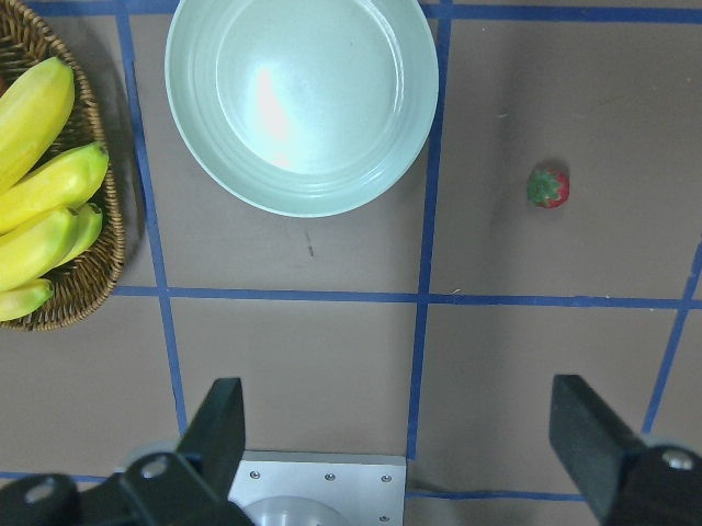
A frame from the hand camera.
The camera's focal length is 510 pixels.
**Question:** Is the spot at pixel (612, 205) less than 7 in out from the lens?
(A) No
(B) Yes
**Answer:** A

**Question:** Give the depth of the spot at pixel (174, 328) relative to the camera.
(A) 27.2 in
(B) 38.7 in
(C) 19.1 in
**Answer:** C

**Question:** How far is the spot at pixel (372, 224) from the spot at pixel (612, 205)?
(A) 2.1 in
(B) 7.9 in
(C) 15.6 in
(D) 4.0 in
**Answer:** B

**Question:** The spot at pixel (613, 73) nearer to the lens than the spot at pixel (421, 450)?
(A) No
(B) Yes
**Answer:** B

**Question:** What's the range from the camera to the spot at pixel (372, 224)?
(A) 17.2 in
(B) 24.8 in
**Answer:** A

